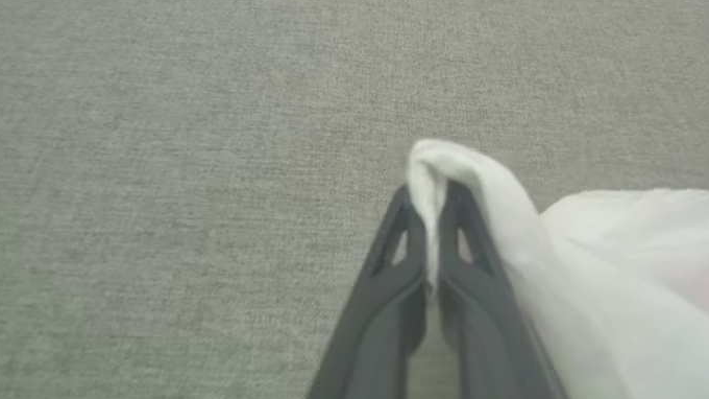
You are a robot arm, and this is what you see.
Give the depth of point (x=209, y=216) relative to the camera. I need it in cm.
16.6 cm

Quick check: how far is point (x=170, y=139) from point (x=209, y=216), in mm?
37 mm

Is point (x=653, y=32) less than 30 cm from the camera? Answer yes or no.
yes

